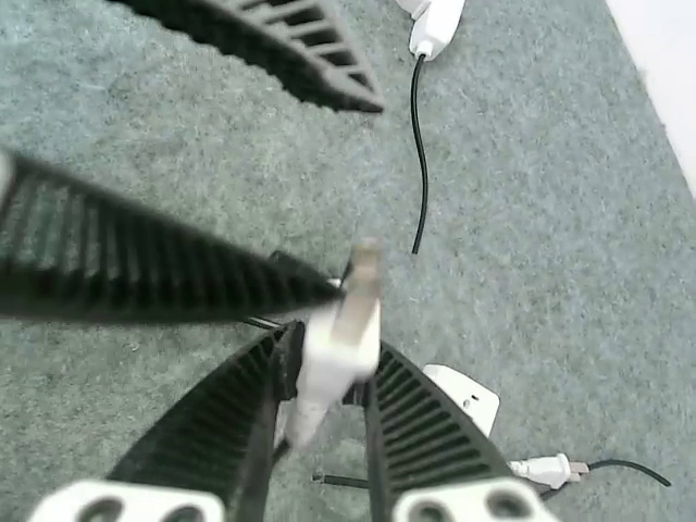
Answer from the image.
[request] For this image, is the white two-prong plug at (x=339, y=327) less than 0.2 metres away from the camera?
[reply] Yes.
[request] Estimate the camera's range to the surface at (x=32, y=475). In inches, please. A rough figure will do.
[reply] 9 inches.
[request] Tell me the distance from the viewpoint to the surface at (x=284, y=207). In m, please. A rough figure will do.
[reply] 0.28 metres.
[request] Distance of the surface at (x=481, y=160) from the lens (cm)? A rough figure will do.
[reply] 34 centimetres.
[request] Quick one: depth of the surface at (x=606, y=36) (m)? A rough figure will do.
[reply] 0.41 metres.
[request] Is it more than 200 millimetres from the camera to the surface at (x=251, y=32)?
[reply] No.
